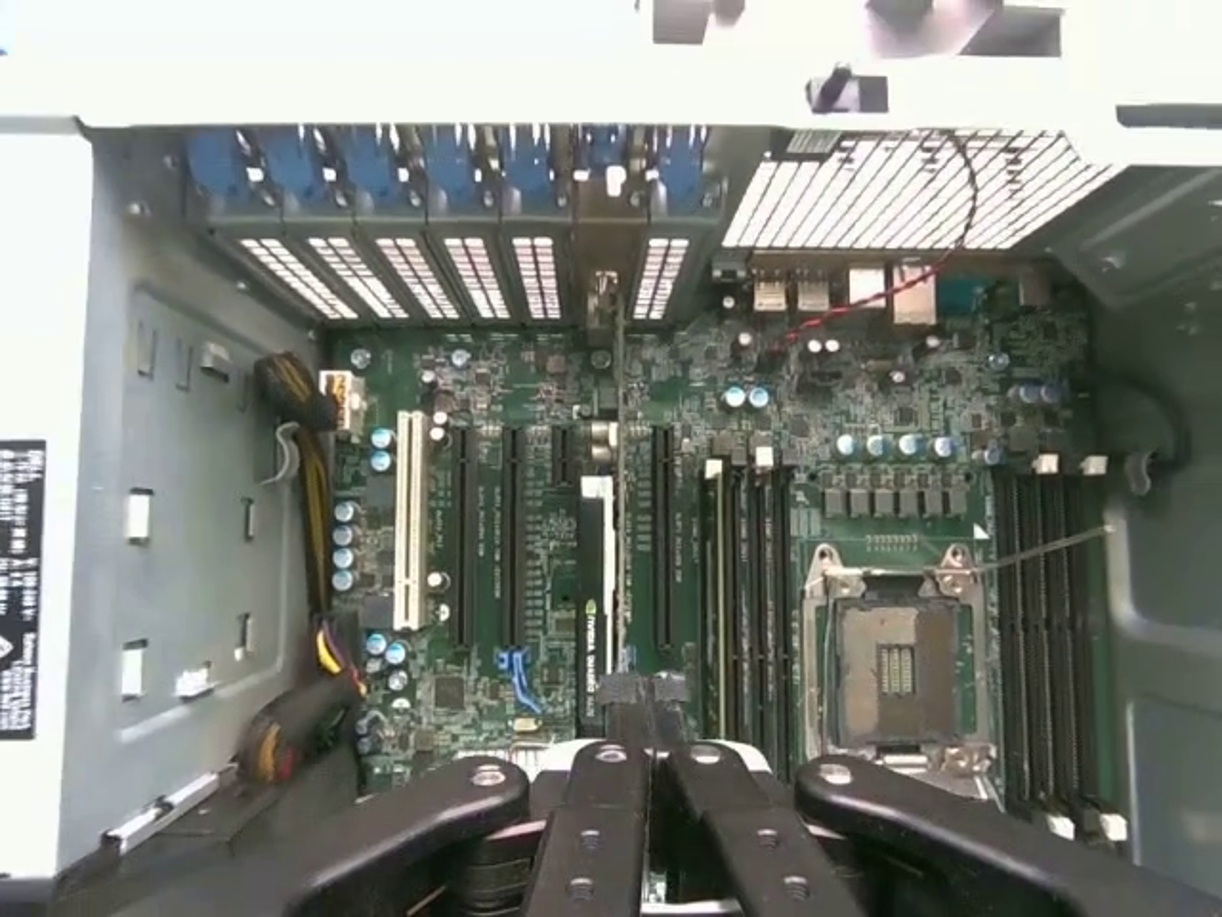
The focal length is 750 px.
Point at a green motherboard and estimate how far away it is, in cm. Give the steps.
Location: (787, 486)
Opposite edges: (337, 544), (1004, 534)
Span in the image = sqrt((1004 - 337)**2 + (544 - 534)**2) = 667 px
Real span ~ 27.3 cm
Distance from the camera = focal length * real span / span in the image = 750 * 27.3 / 667 = 30.7 cm
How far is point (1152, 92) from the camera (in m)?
0.19
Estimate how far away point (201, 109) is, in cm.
16.7
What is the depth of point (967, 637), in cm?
30.8
